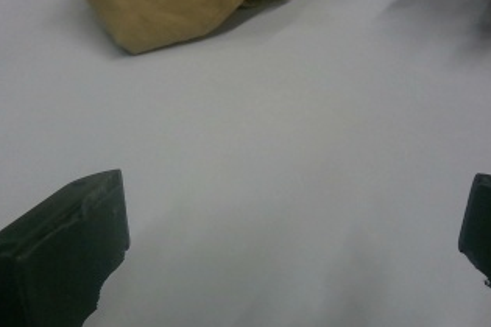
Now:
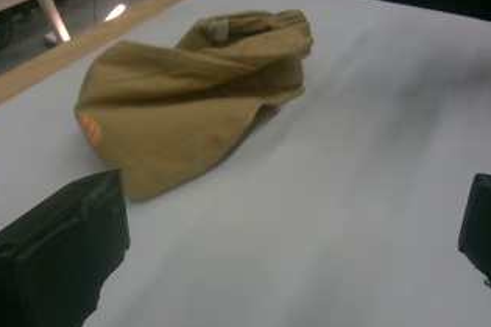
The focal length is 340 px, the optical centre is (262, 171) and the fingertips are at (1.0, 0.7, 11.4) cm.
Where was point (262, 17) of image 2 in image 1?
out of view
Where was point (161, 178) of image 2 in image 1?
[154, 27]
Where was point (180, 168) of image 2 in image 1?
[175, 21]
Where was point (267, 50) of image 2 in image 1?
out of view
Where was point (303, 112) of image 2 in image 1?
[312, 2]
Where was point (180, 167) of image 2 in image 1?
[175, 20]
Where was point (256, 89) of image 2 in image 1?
out of view
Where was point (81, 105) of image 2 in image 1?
out of view
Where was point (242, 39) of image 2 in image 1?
out of view
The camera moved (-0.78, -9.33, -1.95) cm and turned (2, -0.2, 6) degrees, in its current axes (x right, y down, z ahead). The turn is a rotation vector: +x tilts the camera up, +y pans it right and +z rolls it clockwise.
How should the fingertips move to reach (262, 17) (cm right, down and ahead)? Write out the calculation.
Same point in image 1: out of view, so can't triangulate
Depth by eye: about 31.2 cm
Right of the camera = (x - centre x) * depth / focal length = (262 - 262) * 31.2 / 340 = 0.0 cm
Down from the camera = (y - centre y) * depth / focal length = (17 - 171) * 31.2 / 340 = -14.1 cm
From the fingertips = (right, down, depth) - fingertips = (0.0, -14.1, 31.2) - (1.0, 0.7, 11.4) = (-1.0, -14.8, 19.8) cm
Is that point where the fingertips would close? no
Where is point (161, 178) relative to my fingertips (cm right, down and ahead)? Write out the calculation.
Same point in image 1: (154, 27)
Lens distortion: small
With the camera's turn undone = (154, 27) rotated by (-2, 0.2, -6) degrees = (143, 53)
Shift in y = 53 - 178 = -125 px
Pixels from centre = 53 - 171 = -118 px
Depth = (focal length * move down - pixels from centre * move ahead) / shift = (340 * (-9.33) - (-118) * (-1.95)) / (-125) = (-3172.2 - 230.1) / (-125) = -3402.3 / (-125) = 27.2 cm
Right of the camera = (x - centre x) * depth / focal length = (161 - 262) * 27.2 / 340 = -8.1 cm
Down from the camera = (y - centre y) * depth / focal length = (178 - 171) * 27.2 / 340 = 0.6 cm
From the fingertips = (right, down, depth) - fingertips = (-8.1, 0.6, 27.2) - (1.0, 0.7, 11.4) = (-9.1, -0.1, 15.8) cm
Is that point where the fingertips would close? no
